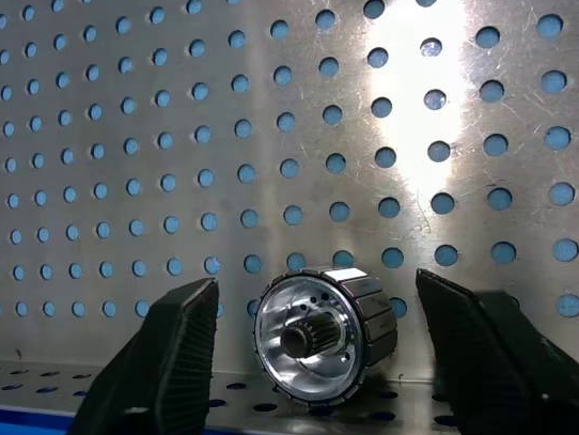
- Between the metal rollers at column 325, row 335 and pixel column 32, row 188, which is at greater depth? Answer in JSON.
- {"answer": "pixel column 32, row 188"}
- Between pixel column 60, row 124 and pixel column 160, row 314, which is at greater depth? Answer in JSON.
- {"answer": "pixel column 60, row 124"}
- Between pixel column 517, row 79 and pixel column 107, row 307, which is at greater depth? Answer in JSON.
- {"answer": "pixel column 107, row 307"}
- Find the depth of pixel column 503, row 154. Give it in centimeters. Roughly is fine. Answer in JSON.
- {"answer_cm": 12}
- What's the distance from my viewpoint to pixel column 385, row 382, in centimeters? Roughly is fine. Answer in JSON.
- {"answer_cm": 13}
